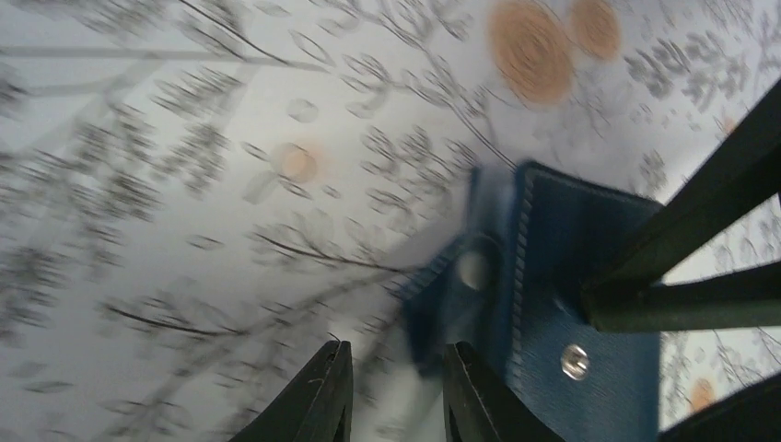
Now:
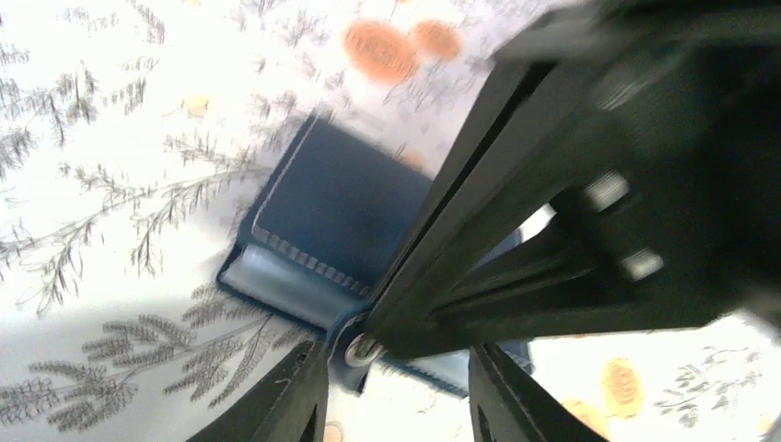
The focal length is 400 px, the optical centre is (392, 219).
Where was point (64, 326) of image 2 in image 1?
out of view
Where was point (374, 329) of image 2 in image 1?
moved
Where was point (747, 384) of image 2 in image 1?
out of view
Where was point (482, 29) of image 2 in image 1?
[644, 4]
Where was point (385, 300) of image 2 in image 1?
moved
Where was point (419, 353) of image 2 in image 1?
moved
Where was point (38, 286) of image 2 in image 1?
out of view
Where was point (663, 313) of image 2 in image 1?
moved
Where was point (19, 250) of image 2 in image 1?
out of view
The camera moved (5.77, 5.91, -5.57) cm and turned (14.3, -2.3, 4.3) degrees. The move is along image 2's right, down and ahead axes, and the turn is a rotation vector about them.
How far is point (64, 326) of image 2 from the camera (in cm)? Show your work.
Same point in image 1: out of view, so can't triangulate
Depth ≈ 11.6 cm
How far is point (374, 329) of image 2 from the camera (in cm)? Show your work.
Same point in image 1: it moved, so can't triangulate
Depth ≈ 9.9 cm
